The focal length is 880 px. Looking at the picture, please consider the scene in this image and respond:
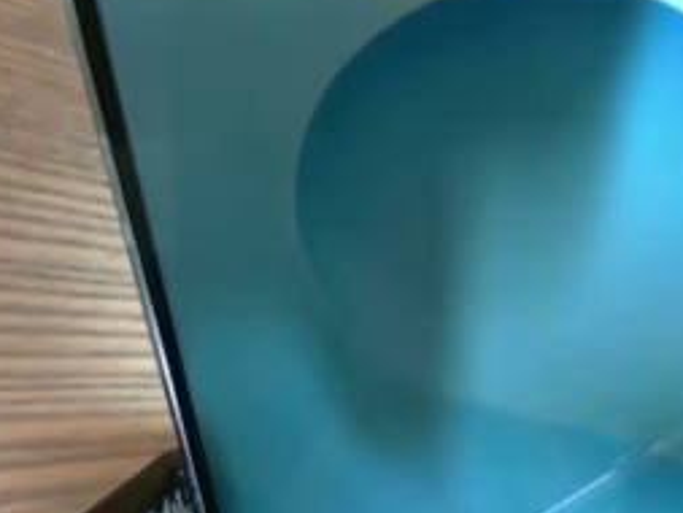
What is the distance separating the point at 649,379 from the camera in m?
0.074

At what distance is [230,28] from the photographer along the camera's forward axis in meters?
0.066

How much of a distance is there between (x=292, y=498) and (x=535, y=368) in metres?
0.027

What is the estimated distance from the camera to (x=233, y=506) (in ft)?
0.288

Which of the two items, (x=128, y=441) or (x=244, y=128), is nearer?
(x=244, y=128)

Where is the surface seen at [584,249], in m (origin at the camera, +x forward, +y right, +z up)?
(0.069, 0.020, 0.000)

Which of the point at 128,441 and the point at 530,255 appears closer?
the point at 530,255

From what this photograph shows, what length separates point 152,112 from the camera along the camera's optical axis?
0.070 metres

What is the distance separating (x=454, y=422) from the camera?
0.079 metres

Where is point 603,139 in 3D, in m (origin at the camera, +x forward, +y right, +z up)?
(0.065, 0.020, 0.009)

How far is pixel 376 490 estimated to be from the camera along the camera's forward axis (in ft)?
0.276

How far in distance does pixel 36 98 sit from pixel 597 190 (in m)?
0.190

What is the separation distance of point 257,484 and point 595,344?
0.034 metres

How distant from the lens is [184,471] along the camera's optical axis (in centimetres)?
9.3

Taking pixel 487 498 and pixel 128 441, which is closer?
pixel 487 498

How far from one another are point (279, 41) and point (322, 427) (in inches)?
1.38

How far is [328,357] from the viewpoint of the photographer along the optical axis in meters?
0.078

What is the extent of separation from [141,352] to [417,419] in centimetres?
25.3

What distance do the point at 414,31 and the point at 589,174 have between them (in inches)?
0.69

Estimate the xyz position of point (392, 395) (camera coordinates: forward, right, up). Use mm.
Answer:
(79, 5, -12)

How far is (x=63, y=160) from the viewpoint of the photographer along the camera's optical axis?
24.7cm
